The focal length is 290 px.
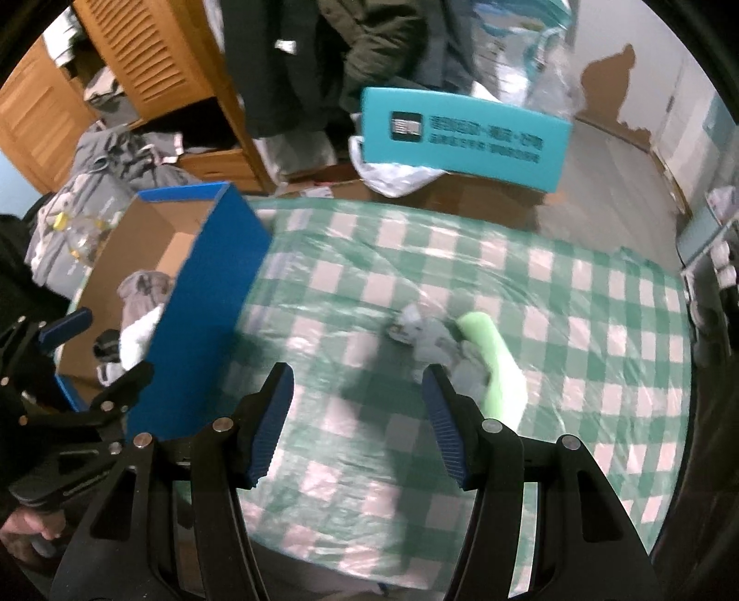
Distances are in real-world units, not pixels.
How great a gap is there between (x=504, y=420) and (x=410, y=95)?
439 mm

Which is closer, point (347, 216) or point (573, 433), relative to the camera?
point (573, 433)

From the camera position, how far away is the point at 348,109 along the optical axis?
0.40 meters

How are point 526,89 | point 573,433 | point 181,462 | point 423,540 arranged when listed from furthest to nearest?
1. point 526,89
2. point 573,433
3. point 423,540
4. point 181,462

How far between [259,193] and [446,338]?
0.88 m

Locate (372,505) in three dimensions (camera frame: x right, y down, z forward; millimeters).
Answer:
(14, 191, 214)

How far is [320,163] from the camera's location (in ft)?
2.54

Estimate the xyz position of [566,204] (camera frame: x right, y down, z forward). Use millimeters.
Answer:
(698, -316, 728)

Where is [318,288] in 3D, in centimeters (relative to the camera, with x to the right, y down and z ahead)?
(-4.3, -1.1, 30.9)

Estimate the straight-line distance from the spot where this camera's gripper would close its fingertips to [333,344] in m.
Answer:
0.16

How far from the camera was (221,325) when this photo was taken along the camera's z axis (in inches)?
11.17

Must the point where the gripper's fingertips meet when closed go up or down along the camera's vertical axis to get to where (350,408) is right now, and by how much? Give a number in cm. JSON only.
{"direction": "down", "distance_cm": 6.9}

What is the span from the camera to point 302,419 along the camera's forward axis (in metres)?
0.26

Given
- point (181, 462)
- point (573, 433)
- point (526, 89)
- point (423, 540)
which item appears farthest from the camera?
point (526, 89)

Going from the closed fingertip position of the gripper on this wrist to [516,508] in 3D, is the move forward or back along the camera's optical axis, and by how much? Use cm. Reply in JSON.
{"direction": "back", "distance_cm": 8.6}

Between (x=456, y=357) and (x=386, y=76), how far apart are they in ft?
1.35

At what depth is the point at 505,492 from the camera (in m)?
0.05

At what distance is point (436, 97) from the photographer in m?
0.34

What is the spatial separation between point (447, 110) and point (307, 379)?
1.361ft

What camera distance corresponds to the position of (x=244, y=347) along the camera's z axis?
0.951ft

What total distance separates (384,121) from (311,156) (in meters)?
0.42

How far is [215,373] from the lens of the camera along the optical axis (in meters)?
0.28

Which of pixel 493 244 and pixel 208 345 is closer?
pixel 208 345

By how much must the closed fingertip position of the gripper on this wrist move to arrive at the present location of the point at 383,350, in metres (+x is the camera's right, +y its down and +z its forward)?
(0.024, 0.015, 0.152)

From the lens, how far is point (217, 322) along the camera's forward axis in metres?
0.28

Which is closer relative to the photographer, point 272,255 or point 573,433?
point 573,433

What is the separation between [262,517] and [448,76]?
24.90 inches
